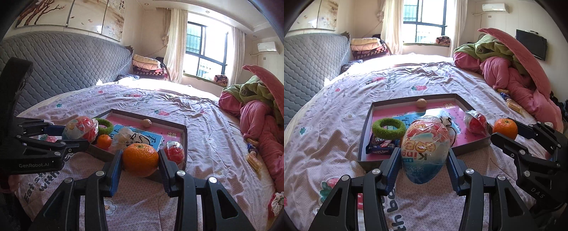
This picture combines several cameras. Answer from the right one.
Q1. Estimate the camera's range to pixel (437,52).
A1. Around 257.5 centimeters.

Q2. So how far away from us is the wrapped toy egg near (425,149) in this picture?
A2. Around 9.6 centimeters.

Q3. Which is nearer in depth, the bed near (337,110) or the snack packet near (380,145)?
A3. The snack packet.

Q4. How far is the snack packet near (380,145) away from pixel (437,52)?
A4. Around 309.8 centimeters.

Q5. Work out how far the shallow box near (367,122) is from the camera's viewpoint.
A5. Around 26.8 centimeters.

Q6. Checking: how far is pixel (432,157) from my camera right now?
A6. Around 9.5 centimeters.

